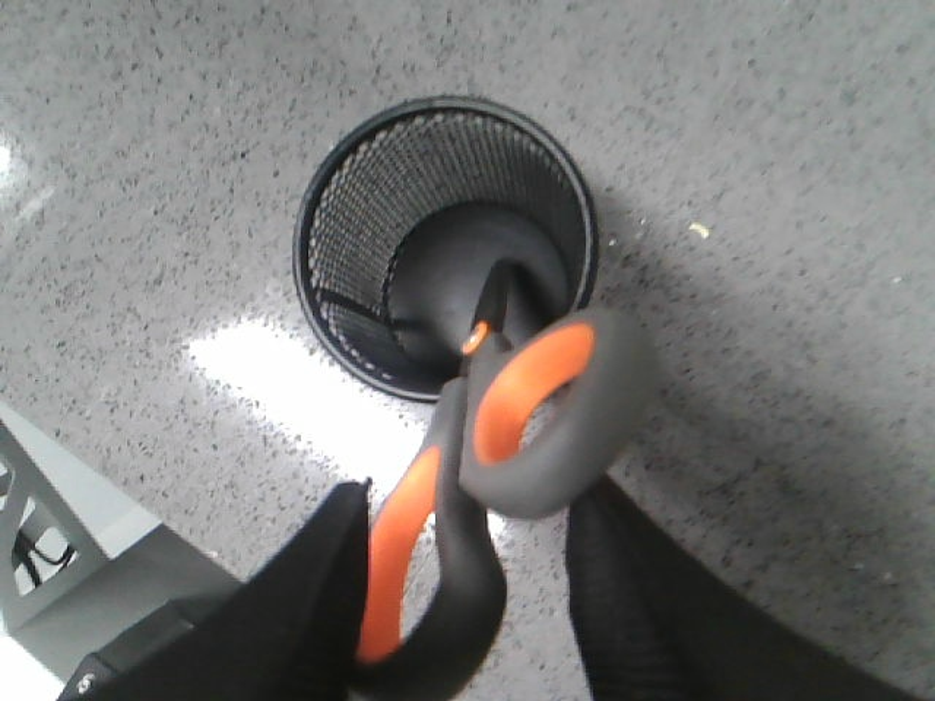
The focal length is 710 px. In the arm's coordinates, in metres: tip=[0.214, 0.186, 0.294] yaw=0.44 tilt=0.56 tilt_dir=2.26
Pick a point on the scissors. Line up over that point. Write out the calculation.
Scissors: at (475, 466)
Where the gripper would land: (477, 529)
Gap right in the picture ≈ 0.002 m
Gap up in the picture ≈ 0.010 m
Picture right, in the arm's axes = (cos(yaw), sin(yaw)) = (cos(0.44), sin(0.44)) = (0.905, 0.426)
Picture up, in the arm's axes = (-sin(yaw), cos(yaw)) = (-0.426, 0.905)
Move = gap right × picture right + gap up × picture up = 0.002 × (0.905, 0.426) + 0.010 × (-0.426, 0.905) = (-0.002, 0.010) m
New position = tip + move = (0.214, 0.186) + (-0.002, 0.010) = (0.212, 0.196) m
Length of the move = √((-0.002)² + 0.010²) = 0.010 m
Already lined up (within 0.02 m)? 0.010 < 0.02, so yes
